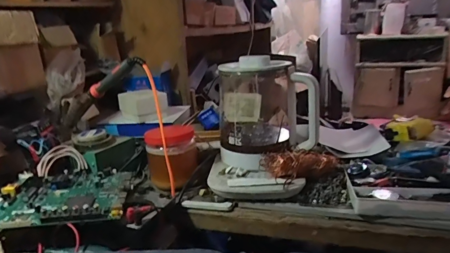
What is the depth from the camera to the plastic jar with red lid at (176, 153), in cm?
67.9
